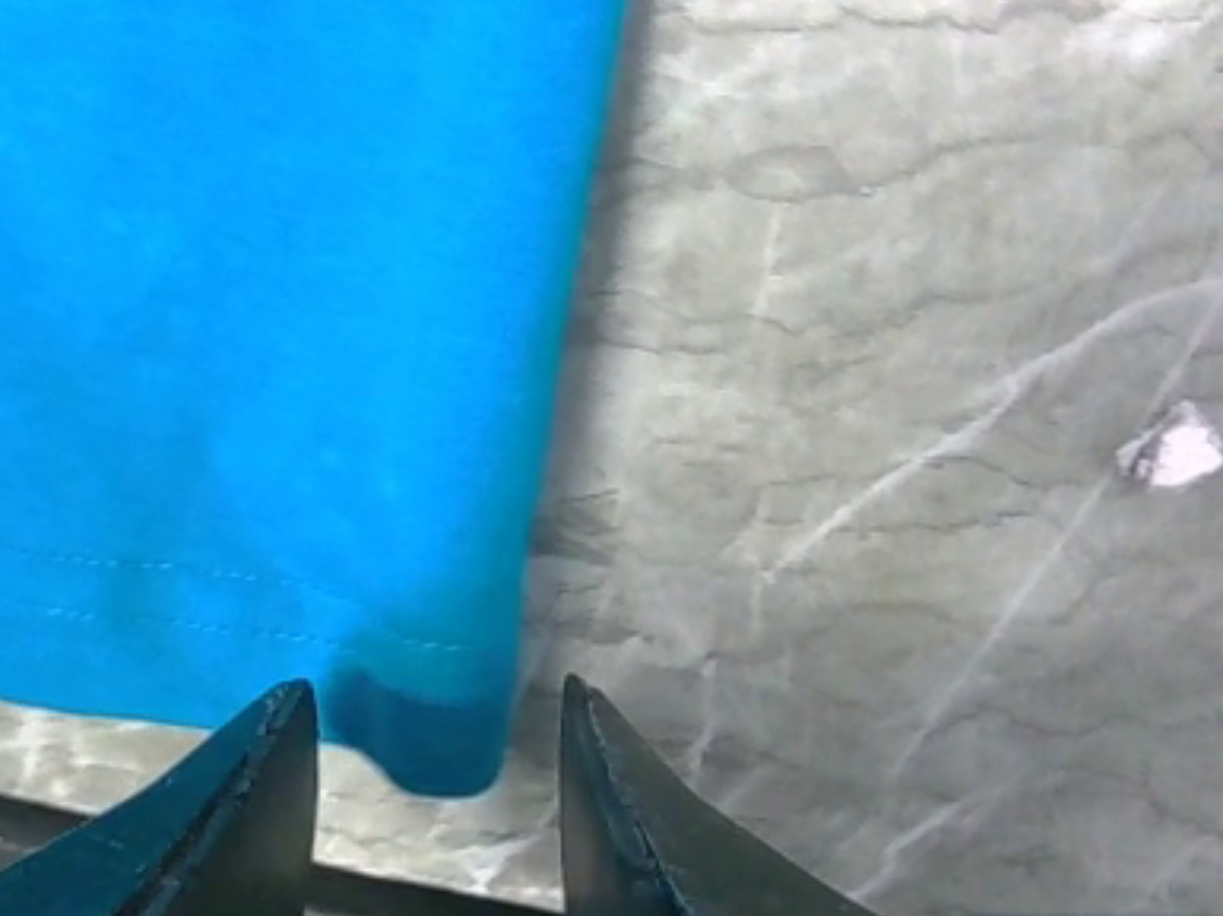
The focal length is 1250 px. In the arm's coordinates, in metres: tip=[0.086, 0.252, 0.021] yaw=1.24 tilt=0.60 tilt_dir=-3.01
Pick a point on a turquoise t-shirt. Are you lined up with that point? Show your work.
Turquoise t-shirt: pixel (4, 242)
Going straight down, the gripper lands at: (444, 708)
Gap right in the image ≈ -0.059 m
Gap up in the image ≈ 0.054 m
Image right, in the arm's axes = (cos(yaw), sin(yaw)) = (cos(1.24), sin(1.24)) = (0.325, 0.946)
Image up, in the arm's axes = (-sin(yaw), cos(yaw)) = (-0.946, 0.325)
Move = gap right × image right + gap up × image up = -0.059 × (0.325, 0.946) + 0.054 × (-0.946, 0.325) = (-0.070, -0.038) m
Goal = tip + move = (0.086, 0.252) + (-0.070, -0.038) = (0.016, 0.214) m
Distance to move = √((-0.070)² + (-0.038)²) = 0.080 m
Lined up (within 0.02 m)? 0.080 ≥ 0.02, so no
